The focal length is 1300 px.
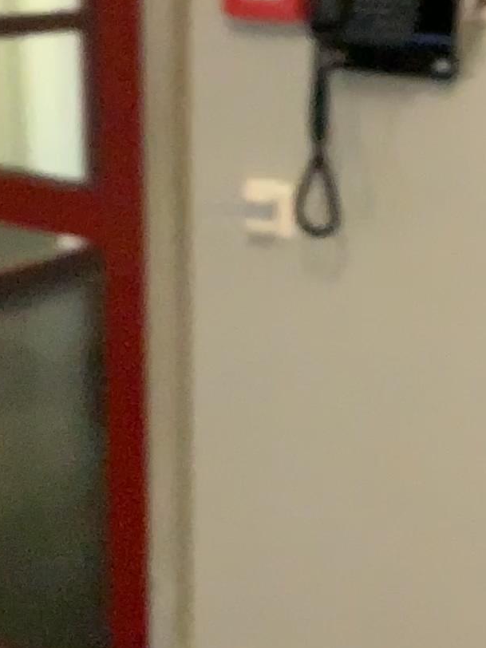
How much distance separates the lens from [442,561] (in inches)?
74.0

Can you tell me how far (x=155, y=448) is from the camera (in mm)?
2138

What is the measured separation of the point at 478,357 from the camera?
176 cm

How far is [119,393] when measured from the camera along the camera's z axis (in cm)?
217

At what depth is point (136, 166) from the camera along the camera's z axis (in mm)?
2034

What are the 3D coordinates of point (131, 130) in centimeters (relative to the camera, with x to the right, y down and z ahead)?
(-18, -30, 203)

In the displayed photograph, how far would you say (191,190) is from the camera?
1.97 m

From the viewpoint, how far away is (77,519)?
3510 millimetres

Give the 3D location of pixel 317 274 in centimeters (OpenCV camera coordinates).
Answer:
(11, -7, 188)

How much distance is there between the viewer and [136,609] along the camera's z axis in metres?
2.27

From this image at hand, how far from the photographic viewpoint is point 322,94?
1796 mm
